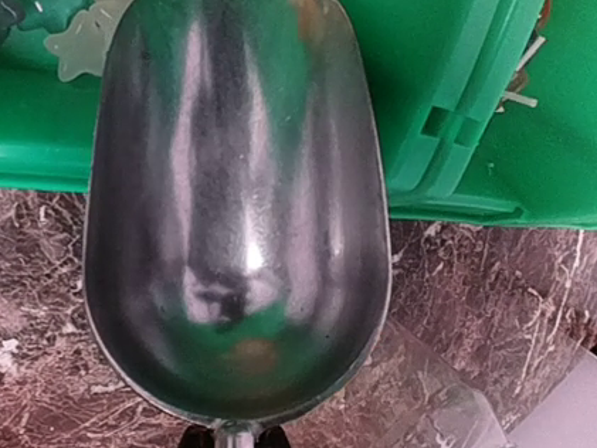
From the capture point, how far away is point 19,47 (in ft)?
0.373

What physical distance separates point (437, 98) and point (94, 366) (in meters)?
0.167

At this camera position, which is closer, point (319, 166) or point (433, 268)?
point (319, 166)

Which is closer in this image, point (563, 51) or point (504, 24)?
point (504, 24)

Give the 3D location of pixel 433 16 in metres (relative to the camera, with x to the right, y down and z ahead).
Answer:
(0.029, -0.043, 0.093)

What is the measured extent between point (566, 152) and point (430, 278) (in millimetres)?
117

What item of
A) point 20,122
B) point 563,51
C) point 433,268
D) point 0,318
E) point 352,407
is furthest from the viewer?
point 352,407

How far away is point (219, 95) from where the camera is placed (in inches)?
3.21

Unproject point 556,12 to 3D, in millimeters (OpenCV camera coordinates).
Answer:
(115, -89, 178)

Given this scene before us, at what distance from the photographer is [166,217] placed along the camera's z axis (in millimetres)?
79

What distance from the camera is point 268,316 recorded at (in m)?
0.079

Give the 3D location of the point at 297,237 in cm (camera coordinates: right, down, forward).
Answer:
(0.0, 0.2, 8.2)

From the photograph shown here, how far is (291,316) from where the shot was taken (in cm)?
8.1

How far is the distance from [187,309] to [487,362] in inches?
14.26

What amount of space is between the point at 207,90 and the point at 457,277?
0.247 meters

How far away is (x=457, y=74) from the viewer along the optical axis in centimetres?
9.6

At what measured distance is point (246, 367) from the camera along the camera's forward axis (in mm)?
78

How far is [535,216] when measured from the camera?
197mm

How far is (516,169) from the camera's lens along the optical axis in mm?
204

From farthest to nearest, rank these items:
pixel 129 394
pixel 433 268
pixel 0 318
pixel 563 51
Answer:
1. pixel 433 268
2. pixel 129 394
3. pixel 563 51
4. pixel 0 318

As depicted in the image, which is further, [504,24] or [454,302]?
[454,302]

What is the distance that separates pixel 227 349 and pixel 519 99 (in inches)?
7.18

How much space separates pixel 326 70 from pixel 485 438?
13.3cm
